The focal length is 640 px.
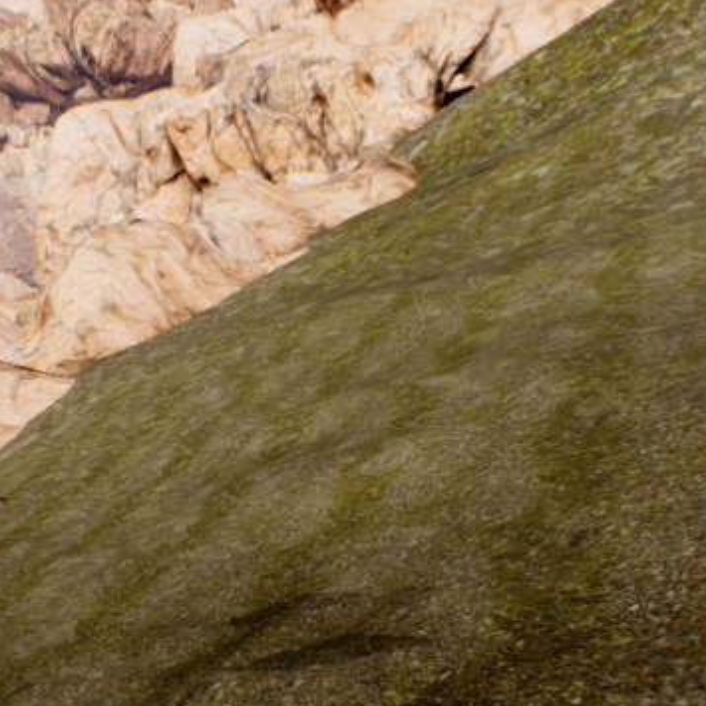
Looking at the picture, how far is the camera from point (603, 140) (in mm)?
33517

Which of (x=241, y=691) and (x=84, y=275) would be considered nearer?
(x=241, y=691)

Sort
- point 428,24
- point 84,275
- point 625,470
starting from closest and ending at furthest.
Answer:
point 625,470
point 84,275
point 428,24

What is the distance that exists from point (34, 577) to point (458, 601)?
355 inches

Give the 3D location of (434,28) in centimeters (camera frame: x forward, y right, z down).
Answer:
(7520, 753, -3281)

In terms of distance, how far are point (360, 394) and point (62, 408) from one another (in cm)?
1483

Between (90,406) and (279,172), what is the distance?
176 ft

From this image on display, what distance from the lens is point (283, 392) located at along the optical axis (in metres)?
17.5

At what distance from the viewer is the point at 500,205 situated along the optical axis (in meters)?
32.4

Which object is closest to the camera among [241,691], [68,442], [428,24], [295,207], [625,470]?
[241,691]

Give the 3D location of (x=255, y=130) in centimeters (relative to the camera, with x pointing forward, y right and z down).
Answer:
(7122, -1086, -2291)

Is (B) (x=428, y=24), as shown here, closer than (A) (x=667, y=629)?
No

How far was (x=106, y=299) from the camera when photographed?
3244 cm

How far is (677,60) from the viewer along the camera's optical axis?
4956 cm

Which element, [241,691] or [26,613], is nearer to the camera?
[241,691]

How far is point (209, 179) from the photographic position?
73.6 m

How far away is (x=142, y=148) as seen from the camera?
80760mm

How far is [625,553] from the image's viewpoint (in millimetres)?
6233

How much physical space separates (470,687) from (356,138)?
242 feet

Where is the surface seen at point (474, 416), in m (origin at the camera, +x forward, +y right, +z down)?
(11.47, 2.03, 1.17)

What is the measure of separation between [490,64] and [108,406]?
66019 millimetres

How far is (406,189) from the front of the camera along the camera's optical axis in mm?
53175

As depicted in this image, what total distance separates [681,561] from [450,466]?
4.44 m
